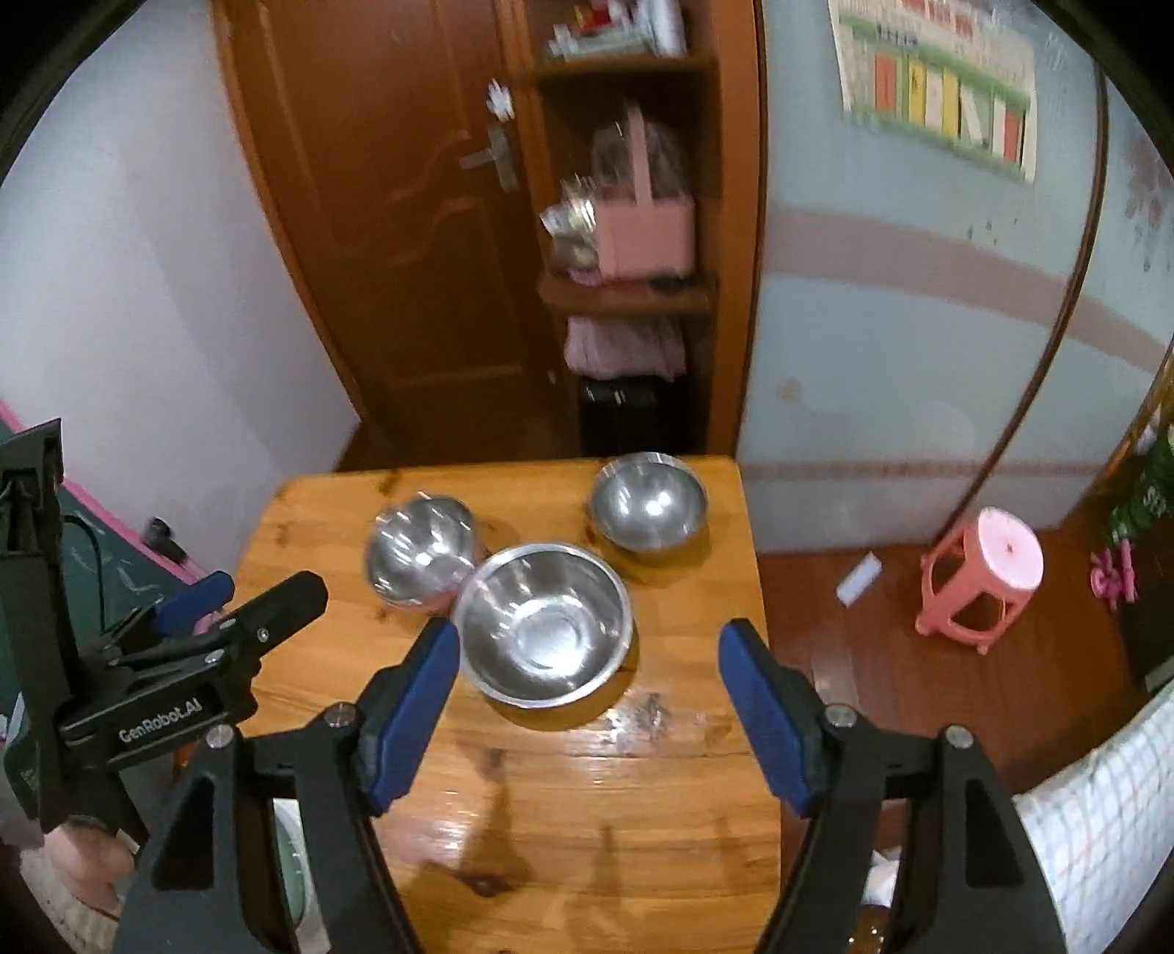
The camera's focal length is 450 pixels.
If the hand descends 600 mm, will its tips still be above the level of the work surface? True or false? false
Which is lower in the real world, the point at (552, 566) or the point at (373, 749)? point at (552, 566)
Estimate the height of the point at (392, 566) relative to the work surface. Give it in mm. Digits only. 44
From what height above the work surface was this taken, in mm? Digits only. 387
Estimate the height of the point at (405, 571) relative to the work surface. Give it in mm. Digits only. 35
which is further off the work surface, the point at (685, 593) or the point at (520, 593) point at (520, 593)
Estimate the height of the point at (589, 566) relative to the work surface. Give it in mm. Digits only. 48
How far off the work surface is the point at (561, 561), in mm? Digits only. 45
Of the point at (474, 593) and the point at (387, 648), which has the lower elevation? point at (387, 648)
